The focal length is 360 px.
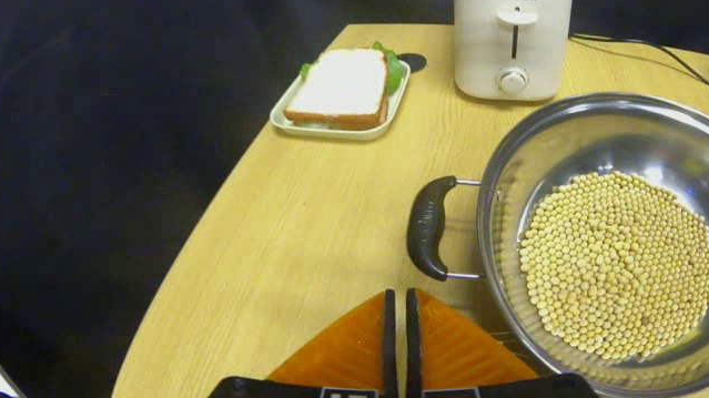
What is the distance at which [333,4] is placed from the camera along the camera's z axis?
574mm

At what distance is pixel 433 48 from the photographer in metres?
0.461

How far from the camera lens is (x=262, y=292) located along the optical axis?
10.53 inches

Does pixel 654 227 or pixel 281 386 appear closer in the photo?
pixel 281 386

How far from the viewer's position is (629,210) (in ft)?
0.745

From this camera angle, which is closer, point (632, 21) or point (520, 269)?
point (520, 269)

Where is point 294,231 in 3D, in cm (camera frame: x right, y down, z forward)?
(-5.1, 3.2, 30.1)

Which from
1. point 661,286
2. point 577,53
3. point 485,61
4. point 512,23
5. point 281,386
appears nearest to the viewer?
point 281,386

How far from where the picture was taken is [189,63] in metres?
0.601

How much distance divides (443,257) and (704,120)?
0.263m

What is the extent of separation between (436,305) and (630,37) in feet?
2.224

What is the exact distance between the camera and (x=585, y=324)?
0.617ft

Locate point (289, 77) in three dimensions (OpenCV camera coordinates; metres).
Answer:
(-0.155, -0.304, 0.746)

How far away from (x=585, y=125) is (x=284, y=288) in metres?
0.281

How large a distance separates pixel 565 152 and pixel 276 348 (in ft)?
0.927

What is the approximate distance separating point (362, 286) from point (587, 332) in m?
0.164

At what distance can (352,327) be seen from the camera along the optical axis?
0.406 feet

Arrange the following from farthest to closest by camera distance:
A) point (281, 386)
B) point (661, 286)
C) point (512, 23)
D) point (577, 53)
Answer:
point (577, 53), point (512, 23), point (661, 286), point (281, 386)

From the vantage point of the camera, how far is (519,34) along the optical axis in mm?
281

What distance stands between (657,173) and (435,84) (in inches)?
10.95

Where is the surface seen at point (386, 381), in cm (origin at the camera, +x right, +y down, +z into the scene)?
(0.7, 6.1, 9.1)

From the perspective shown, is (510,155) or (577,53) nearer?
(510,155)

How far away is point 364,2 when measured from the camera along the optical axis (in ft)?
1.828
